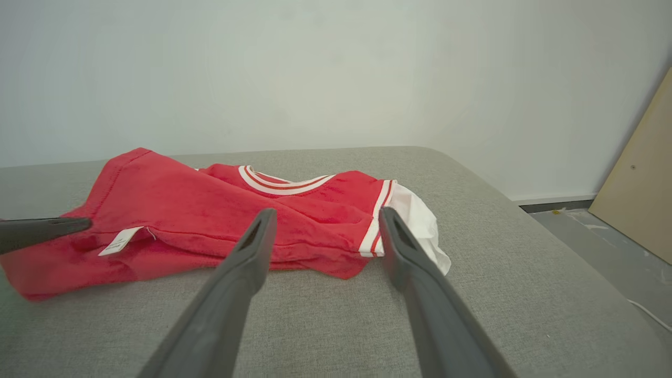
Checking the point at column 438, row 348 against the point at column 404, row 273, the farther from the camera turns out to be the point at column 404, row 273.
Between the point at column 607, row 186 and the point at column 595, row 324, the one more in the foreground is the point at column 595, row 324.
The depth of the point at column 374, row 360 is 20 cm.
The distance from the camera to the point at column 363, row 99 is 66 cm.
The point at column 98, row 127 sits 59 cm from the camera.
